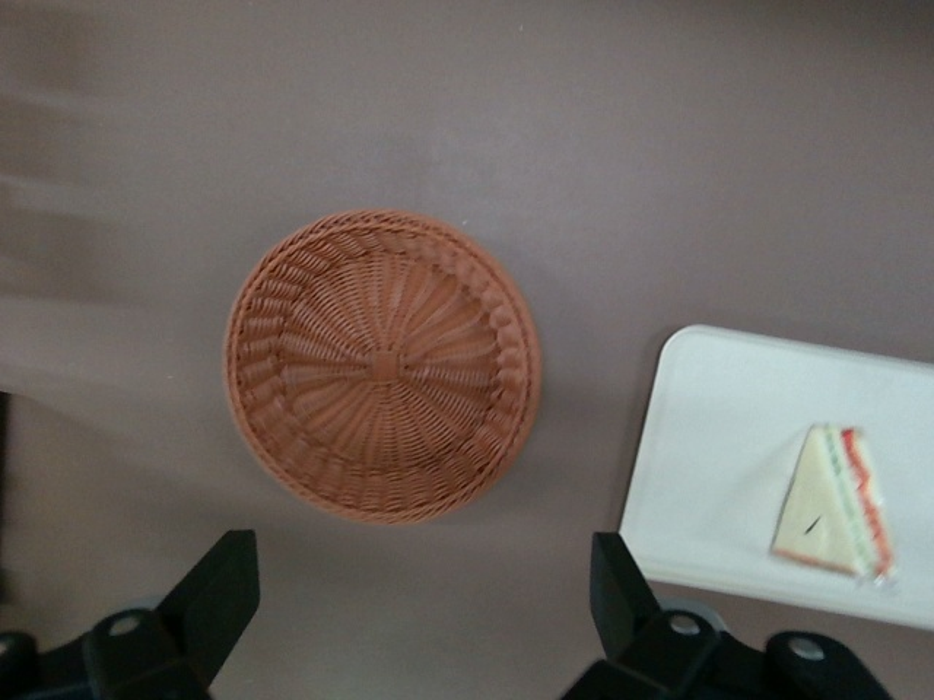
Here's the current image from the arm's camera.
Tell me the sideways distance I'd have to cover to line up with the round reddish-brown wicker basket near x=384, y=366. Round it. left 7 cm
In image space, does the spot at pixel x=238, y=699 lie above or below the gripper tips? below
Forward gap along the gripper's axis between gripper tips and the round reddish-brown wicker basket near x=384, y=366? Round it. 40 cm
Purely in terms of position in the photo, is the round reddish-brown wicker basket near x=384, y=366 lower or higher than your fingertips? higher
